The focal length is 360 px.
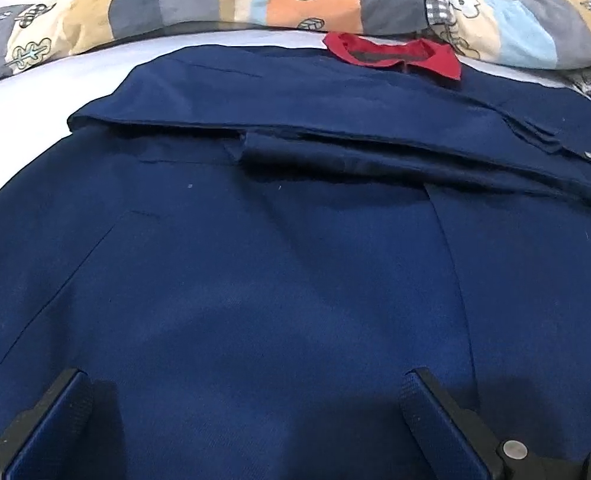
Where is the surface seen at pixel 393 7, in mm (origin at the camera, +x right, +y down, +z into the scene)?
(190, -420, 548)

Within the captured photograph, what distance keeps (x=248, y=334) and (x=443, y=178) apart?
141mm

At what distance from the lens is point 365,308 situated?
133 millimetres

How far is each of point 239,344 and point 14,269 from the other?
0.113 meters

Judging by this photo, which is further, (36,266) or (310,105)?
(310,105)

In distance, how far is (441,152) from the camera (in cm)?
20.3

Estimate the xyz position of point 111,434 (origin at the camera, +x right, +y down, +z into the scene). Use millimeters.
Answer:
(-55, 60, 90)

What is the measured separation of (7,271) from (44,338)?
0.048m

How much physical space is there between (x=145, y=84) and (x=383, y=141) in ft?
0.676

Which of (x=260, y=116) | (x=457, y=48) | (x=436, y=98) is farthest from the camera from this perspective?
(x=457, y=48)

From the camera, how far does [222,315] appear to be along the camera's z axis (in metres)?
0.128

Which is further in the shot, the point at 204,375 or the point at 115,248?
the point at 115,248

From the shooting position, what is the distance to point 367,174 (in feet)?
0.638

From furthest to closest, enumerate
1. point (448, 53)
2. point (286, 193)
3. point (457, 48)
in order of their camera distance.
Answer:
point (457, 48), point (448, 53), point (286, 193)

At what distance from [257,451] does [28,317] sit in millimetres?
104

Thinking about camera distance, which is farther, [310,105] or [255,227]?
[310,105]

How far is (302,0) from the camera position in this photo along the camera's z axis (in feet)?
1.846

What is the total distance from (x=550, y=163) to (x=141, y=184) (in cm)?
27.9

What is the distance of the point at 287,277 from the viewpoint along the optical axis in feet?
0.468

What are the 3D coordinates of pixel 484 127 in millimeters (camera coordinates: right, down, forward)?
(141, -83, 234)

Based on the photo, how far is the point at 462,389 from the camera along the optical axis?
10.8 centimetres

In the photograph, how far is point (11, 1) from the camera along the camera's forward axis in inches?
31.97

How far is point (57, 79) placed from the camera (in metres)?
0.461
